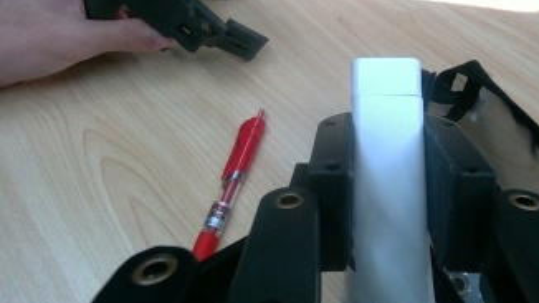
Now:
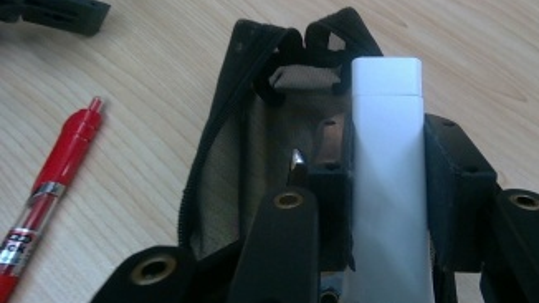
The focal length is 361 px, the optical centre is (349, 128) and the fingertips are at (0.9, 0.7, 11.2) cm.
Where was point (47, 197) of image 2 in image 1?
[234, 182]
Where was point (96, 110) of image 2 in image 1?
[262, 118]
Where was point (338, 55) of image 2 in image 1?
[455, 94]
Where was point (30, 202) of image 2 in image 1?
[223, 185]
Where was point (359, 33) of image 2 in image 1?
[482, 81]
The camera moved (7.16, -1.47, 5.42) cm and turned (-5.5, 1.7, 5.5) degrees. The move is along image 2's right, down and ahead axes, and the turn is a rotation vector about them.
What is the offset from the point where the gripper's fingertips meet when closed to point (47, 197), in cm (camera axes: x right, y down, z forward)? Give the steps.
In image 1: (234, 182)
Lens distortion: small
Corrected for the turn = (234, 182) rotated by (5.5, -1.7, -5.5) degrees = (228, 159)
Parallax in x = 228 − 47 = 181 px
Pixels from centre = 228 − 349 = -121 px
Depth = (focal length × move right − pixels from centre × move ahead) / parallax = (361 × 7.16 − (-121) × 5.42) / 181 = (2584.76 − (-655.82)) / 181 = 3240.58 / 181 = 17.9 cm
Right of the camera ≈ -15.2 cm
Down from the camera ≈ 3.5 cm
Offset = (right, down, depth) − fingertips = (-15.2, 3.5, 17.9) − (0.9, 0.7, 11.2) = (-16.1, 2.8, 6.7) cm
Is that point where the fingertips would close? no
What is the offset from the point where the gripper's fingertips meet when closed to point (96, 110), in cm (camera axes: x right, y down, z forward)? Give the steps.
In image 1: (262, 118)
Lens distortion: small
Corrected for the turn = (262, 118) rotated by (5.5, -1.7, -5.5) degrees = (248, 92)
Parallax in x = 248 − 96 = 152 px
Pixels from centre = 248 − 349 = -101 px
Depth = (focal length × move right − pixels from centre × move ahead) / parallax = (361 × 7.16 − (-101) × 5.42) / 152 = (2584.76 − (-547.42)) / 152 = 3132.18 / 152 = 20.6 cm
Right of the camera ≈ -14.6 cm
Down from the camera ≈ -1.1 cm
Offset = (right, down, depth) − fingertips = (-14.6, -1.1, 20.6) − (0.9, 0.7, 11.2) = (-15.5, -1.8, 9.4) cm
Is that point where the fingertips would close? no
